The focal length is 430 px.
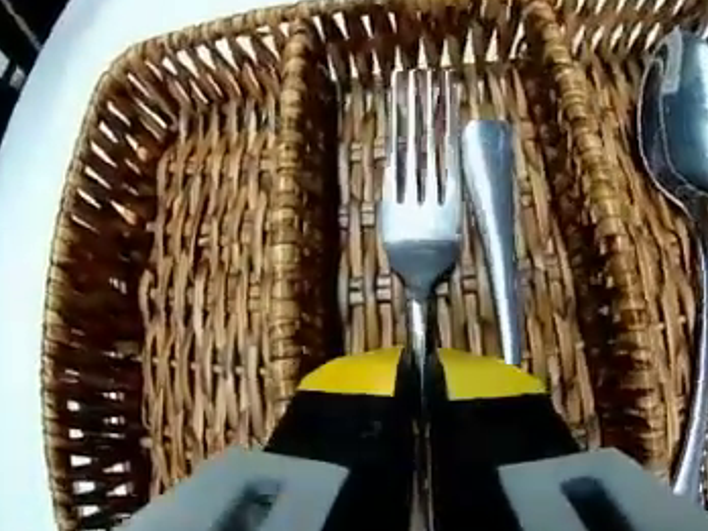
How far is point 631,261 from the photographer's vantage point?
3.41 inches

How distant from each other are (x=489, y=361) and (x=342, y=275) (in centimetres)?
5.9

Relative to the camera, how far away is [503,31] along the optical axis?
0.433 feet

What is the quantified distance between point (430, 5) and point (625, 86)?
0.09 meters

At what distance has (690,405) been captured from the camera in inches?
4.09

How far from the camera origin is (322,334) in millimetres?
127

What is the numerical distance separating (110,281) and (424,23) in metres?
0.15

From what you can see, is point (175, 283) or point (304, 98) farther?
point (175, 283)

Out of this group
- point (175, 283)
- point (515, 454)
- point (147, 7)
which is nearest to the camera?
point (515, 454)

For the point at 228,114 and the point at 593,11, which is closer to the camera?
the point at 593,11

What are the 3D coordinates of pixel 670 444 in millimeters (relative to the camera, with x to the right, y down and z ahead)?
(96, 66, 104)

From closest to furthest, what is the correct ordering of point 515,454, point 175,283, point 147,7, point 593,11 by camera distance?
point 515,454 < point 593,11 < point 175,283 < point 147,7

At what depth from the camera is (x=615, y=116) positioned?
13.5 cm

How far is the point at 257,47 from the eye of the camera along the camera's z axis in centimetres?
14.1

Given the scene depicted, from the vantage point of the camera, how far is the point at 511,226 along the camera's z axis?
13.5 cm

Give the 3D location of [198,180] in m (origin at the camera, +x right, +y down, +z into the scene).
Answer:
(-0.067, -0.033, 0.173)

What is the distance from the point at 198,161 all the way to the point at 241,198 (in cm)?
3.1

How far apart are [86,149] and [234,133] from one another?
0.215ft

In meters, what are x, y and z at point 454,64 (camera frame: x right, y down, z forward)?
(0.039, -0.078, 0.151)

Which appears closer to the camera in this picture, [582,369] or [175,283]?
[582,369]

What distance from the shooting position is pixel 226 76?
157mm

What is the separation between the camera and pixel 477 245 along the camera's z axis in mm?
139
